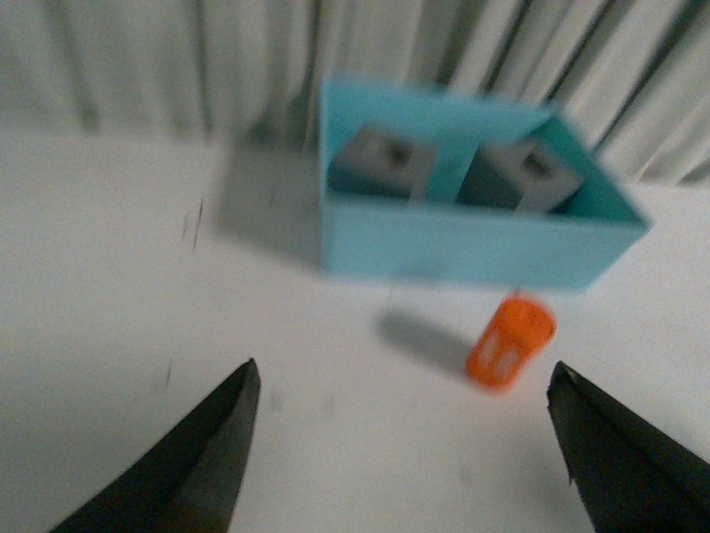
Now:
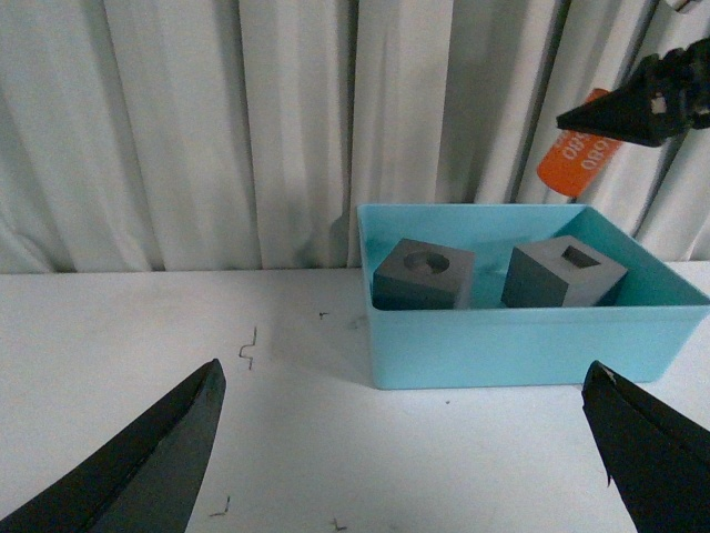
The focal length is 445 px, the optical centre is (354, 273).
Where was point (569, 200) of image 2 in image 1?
[541, 103]
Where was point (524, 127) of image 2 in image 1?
[511, 12]
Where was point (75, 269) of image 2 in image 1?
out of view
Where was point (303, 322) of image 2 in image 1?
[253, 202]
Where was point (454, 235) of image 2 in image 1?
[419, 127]
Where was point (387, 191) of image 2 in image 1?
[355, 68]
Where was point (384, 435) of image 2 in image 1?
[327, 321]
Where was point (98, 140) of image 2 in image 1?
out of view
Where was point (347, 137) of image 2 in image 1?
out of view
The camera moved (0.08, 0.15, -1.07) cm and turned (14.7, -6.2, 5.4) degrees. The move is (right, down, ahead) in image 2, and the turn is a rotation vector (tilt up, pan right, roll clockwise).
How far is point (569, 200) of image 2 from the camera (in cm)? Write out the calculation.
Match in image 1: (541, 103)
Lens distortion: small
With the camera's turn undone = (541, 103) rotated by (-14.7, 6.2, -5.4) degrees = (574, 201)
Shift in x = 574 - 569 = 5 px, too small to triangulate
Depth ~ 59.8 cm
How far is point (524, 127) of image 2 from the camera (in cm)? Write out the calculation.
Match in image 1: (511, 12)
Lens distortion: small
With the camera's turn undone = (511, 12) rotated by (-14.7, 6.2, -5.4) degrees = (528, 127)
Shift in x = 528 - 524 = 4 px, too small to triangulate
Depth ~ 54.8 cm
